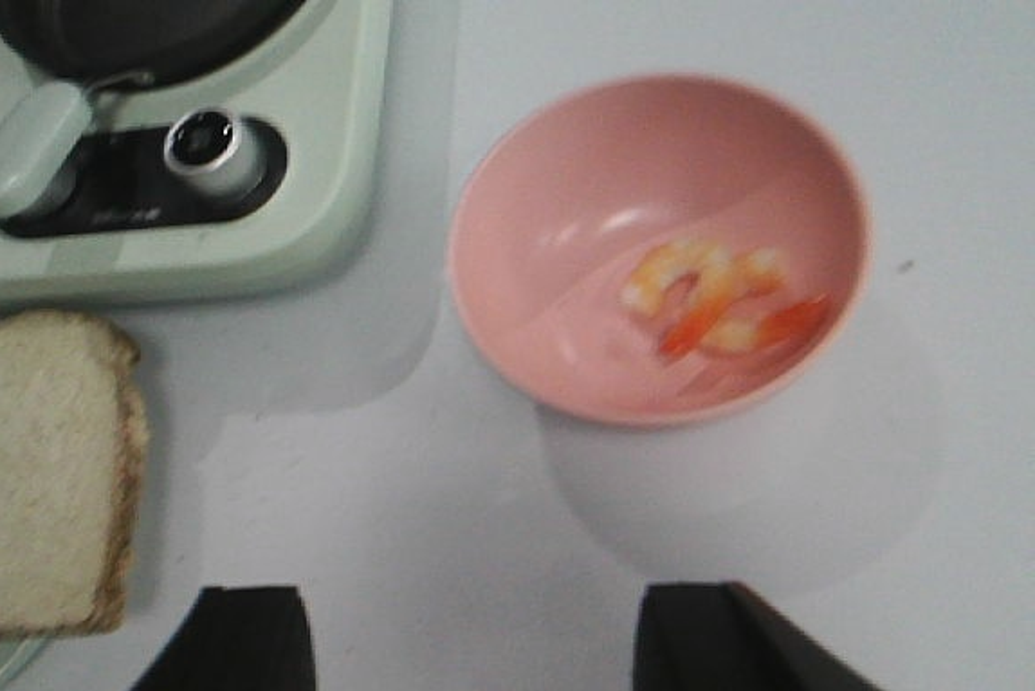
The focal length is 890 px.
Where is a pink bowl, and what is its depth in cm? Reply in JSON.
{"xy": [635, 163], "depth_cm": 33.4}
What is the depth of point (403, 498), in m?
0.342
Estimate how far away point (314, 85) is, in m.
0.350
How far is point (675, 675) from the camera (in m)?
0.097
